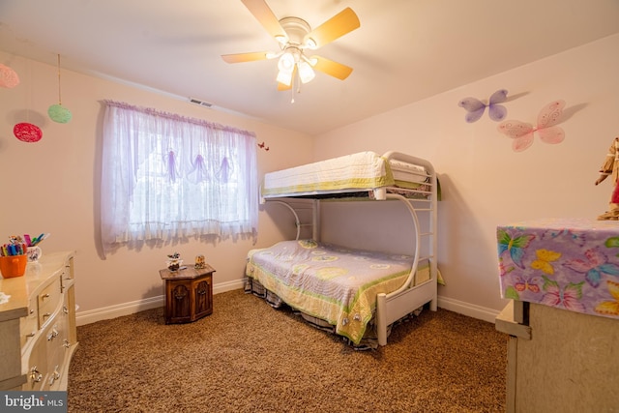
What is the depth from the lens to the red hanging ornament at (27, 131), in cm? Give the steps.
Edges: (13, 132), (42, 132)
Actual size across the line of sight ~ 23.6 cm
Size in the image = 42 - 13 = 29 px
Focal length ~ 230 px
Distance = focal length * actual size / size in the image = 230 * 23.6 / 29 = 187.2 cm
